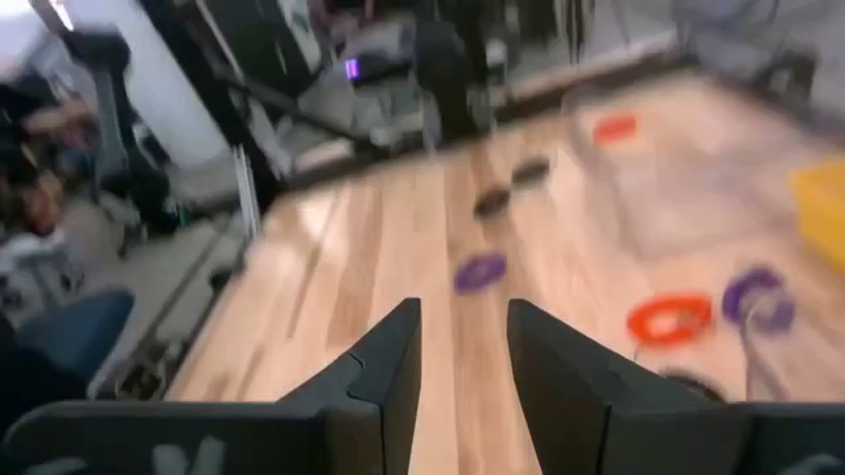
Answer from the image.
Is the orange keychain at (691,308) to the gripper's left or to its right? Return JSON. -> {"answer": "right"}
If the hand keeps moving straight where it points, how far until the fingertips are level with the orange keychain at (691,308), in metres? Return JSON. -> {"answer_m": 0.191}
